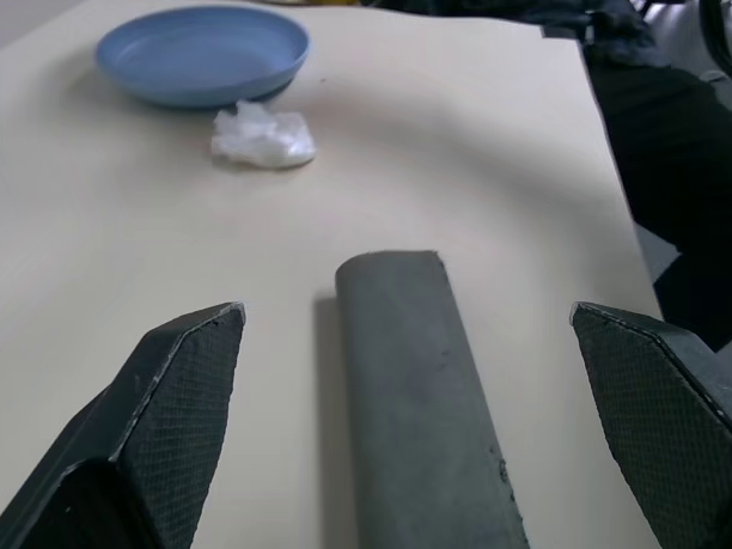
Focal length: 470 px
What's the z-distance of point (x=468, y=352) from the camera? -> 8.2 inches
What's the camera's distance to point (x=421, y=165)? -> 14.1 inches
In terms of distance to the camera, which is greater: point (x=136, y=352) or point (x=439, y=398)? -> point (x=439, y=398)
